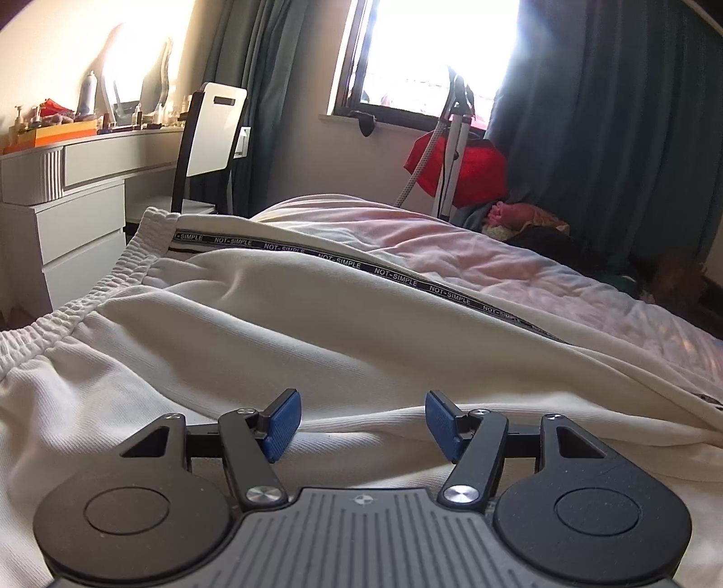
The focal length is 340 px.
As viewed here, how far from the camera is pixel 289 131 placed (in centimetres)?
175.9

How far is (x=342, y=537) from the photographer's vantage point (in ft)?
0.167

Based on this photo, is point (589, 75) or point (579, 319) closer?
point (579, 319)

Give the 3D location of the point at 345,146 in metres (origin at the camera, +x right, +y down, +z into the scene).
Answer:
(-0.111, -0.953, 1.738)

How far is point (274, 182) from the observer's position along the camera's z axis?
6.270 feet

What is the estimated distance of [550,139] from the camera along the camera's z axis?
1.349 metres

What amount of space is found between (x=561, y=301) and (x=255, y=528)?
55.6cm

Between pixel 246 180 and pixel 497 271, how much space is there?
1.753 metres

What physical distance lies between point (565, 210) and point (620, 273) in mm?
541

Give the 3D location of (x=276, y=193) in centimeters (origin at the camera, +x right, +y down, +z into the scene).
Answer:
(-54.3, -75.0, 193.2)

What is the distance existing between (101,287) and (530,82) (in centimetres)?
186.3

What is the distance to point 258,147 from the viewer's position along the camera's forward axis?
1.742 meters

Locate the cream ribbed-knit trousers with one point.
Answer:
(280, 316)

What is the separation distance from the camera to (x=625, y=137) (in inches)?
47.56

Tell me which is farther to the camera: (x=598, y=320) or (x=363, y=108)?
(x=363, y=108)

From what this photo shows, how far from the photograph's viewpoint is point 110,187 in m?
0.828

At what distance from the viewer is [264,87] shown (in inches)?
62.84

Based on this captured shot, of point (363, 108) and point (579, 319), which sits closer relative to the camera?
point (579, 319)
